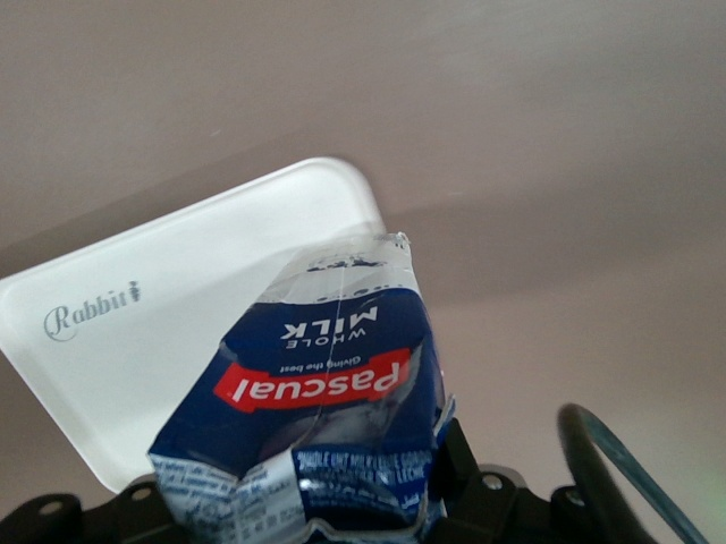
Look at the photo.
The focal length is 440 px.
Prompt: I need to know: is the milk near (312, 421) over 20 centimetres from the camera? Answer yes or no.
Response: no

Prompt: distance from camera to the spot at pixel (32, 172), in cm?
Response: 30.4 centimetres or so.

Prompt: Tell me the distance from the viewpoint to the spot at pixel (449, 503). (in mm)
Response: Roughly 117 millimetres from the viewpoint.

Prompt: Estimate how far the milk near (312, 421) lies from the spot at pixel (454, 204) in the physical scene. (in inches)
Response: approx 9.8 inches

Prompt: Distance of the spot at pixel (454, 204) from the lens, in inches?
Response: Roughly 12.6 inches.

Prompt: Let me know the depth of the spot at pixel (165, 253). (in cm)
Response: I'd say 31.7 centimetres.

